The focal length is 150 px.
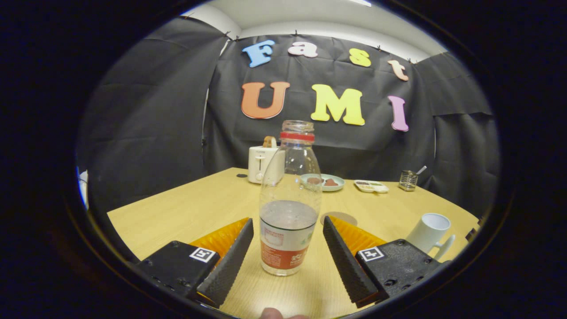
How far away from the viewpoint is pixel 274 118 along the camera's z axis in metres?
0.82

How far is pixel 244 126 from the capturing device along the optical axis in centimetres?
83.5

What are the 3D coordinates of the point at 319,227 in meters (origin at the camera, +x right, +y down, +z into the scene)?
(0.068, 0.153, 0.276)

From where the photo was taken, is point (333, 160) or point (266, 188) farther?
point (333, 160)

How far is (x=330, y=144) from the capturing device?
808 mm

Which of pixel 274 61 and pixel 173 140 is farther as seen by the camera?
pixel 274 61

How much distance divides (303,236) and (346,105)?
36.04 inches

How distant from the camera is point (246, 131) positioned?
0.84 meters

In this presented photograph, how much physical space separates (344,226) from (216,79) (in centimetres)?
117.1

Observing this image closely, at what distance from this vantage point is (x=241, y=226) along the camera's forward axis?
0.419 ft

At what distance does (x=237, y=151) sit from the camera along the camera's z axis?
0.86 metres

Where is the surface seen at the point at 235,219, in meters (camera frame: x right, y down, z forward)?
(-0.116, 0.139, 0.292)

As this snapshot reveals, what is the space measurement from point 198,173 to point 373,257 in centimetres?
101.9

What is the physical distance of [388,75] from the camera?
0.73 m

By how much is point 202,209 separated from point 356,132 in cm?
87.7

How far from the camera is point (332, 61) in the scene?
77.6cm

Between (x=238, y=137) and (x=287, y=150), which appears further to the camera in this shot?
(x=238, y=137)

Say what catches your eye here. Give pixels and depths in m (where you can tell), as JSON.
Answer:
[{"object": "clear plastic bottle", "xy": [290, 208]}, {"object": "small white tray", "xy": [370, 186], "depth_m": 0.576}, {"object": "small glass jar", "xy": [407, 181]}, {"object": "white cup", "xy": [429, 231]}, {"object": "wooden table", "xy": [186, 212], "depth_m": 0.277}, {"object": "white toaster", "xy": [261, 163], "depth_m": 0.547}]
